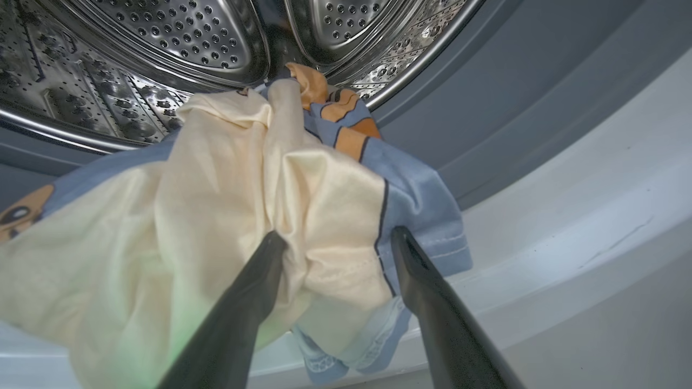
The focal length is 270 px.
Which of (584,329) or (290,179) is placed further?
(584,329)

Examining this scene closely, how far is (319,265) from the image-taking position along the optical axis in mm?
102

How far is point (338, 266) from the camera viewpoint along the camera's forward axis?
102mm

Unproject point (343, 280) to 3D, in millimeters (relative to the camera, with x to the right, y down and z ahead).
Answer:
(0, 35, 101)

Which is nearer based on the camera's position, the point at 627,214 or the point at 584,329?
the point at 627,214

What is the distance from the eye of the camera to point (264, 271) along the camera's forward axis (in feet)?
0.267

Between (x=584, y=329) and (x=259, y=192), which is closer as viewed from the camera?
(x=259, y=192)

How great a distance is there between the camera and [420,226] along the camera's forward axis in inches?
3.97

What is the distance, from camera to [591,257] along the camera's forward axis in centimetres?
11.1

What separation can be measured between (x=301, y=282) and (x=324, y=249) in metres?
0.014

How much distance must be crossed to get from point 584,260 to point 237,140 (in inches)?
6.46

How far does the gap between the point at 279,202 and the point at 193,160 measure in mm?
42

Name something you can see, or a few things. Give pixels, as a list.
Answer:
- steel drum [162, 42]
- grey gasket [487, 118]

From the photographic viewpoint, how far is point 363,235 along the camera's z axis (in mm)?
102

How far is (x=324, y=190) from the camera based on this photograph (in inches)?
3.89

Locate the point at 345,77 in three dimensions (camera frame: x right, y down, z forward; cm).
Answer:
(0.2, -18.3, 43.0)

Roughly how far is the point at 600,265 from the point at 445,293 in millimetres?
96

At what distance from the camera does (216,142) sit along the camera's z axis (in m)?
0.118
